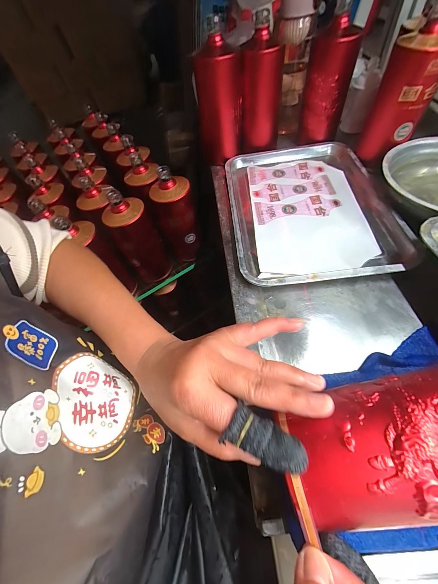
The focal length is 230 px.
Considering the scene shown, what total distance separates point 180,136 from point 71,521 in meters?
1.01

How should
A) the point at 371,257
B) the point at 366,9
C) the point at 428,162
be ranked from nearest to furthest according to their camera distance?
the point at 371,257, the point at 428,162, the point at 366,9

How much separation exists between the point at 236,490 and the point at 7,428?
0.23 meters

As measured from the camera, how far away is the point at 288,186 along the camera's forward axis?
18.20 inches

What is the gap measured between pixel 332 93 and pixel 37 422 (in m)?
0.63

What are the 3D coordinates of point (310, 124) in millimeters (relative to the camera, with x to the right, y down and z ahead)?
(189, -345, 482)

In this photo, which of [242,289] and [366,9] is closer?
[242,289]

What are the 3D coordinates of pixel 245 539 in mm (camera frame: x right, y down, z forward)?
(29, 269, 254)

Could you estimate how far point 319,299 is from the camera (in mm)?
326

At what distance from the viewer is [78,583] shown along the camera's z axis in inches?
4.93

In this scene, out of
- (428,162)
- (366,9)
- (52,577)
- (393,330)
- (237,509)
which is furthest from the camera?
(366,9)

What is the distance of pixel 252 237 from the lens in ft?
1.34

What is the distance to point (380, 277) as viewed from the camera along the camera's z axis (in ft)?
1.10

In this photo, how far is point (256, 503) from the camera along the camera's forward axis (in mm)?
203

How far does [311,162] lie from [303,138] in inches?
2.32

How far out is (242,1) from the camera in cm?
70.0

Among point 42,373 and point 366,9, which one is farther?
point 366,9

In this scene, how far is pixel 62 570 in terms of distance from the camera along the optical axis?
0.12 meters

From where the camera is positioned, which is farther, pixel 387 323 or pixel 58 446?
pixel 387 323

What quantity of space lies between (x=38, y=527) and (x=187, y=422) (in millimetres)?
98

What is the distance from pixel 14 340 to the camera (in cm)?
17.9

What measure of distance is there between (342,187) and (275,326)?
375 mm

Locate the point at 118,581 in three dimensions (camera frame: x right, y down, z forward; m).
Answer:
(-0.065, 0.189, 0.152)
